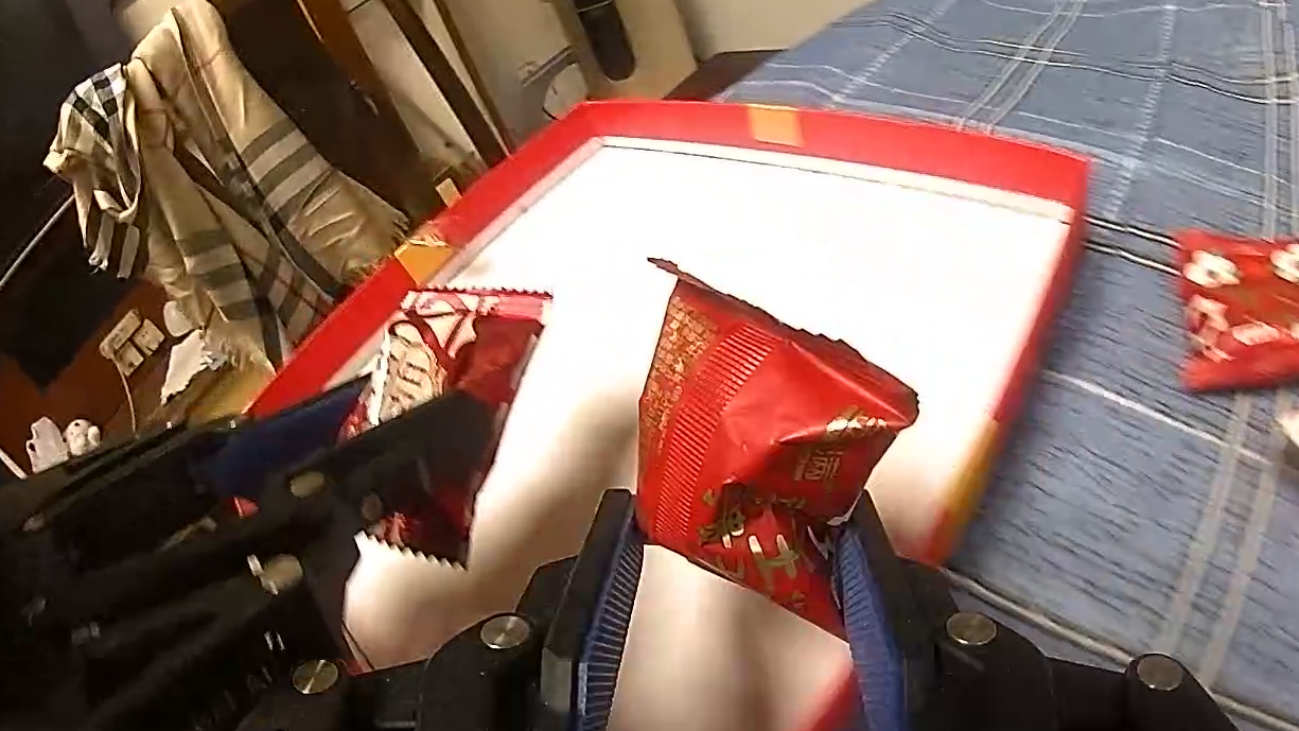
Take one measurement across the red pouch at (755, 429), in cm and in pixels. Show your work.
Actual span ~ 4.1 cm
Edge pixels: (695, 563), (800, 329)
Span in the image = sqrt((800 - 695)**2 + (563 - 329)**2) = 256 px
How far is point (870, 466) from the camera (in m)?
0.096
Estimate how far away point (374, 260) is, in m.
0.646
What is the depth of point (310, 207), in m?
0.576
